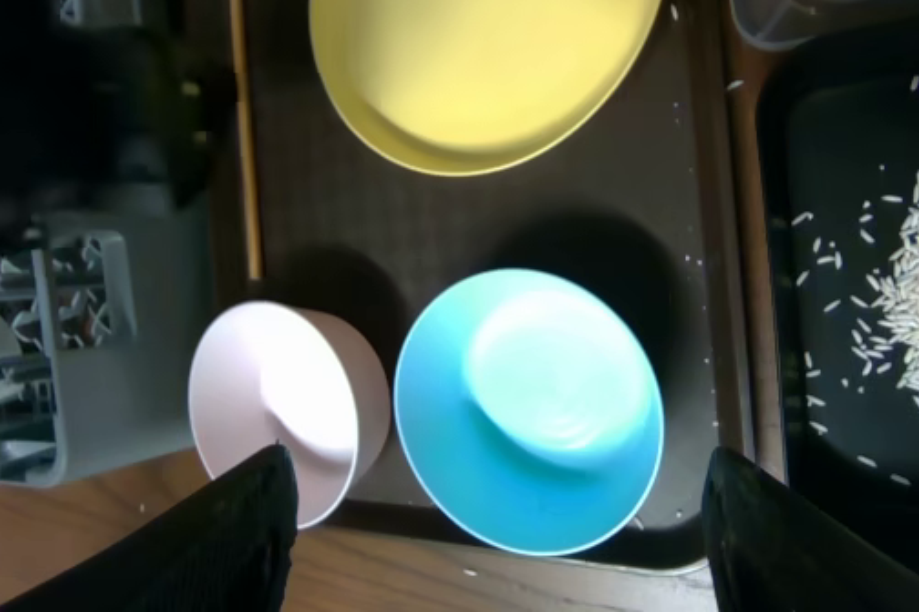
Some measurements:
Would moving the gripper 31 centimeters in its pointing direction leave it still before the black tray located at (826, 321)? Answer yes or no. no
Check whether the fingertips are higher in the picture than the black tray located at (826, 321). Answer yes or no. no
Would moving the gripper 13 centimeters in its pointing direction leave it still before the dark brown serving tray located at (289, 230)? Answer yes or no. yes
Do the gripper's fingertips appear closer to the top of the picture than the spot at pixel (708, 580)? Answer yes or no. yes
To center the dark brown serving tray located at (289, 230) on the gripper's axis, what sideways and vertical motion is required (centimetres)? left: 12.3 centimeters and down: 4.7 centimeters
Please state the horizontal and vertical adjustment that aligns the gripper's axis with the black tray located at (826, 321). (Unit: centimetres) right: 13.4 centimeters and down: 4.2 centimeters
